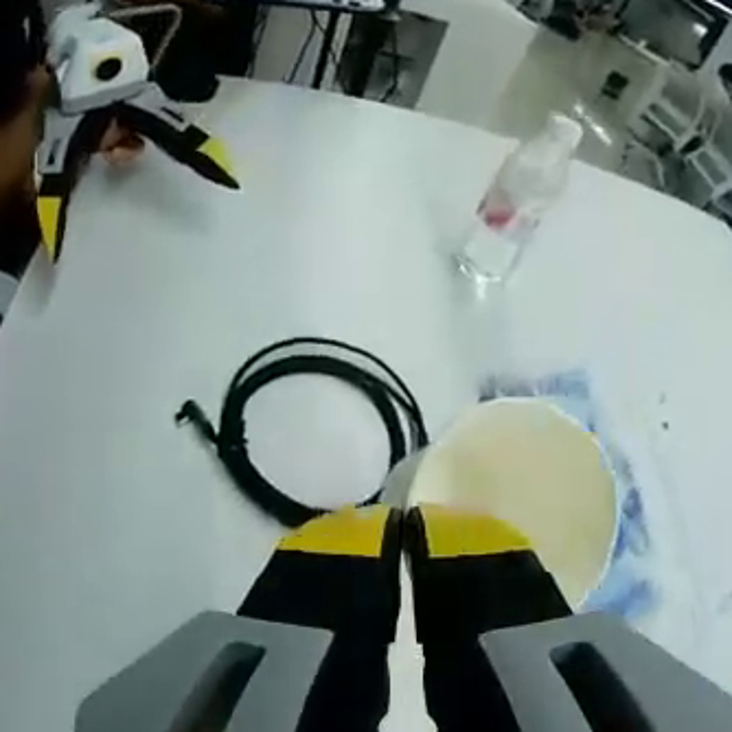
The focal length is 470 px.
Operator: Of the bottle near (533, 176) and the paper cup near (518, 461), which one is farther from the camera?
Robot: the bottle
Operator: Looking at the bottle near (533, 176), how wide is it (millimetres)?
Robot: around 50 mm
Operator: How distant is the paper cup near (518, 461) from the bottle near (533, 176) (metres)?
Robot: around 0.284 m
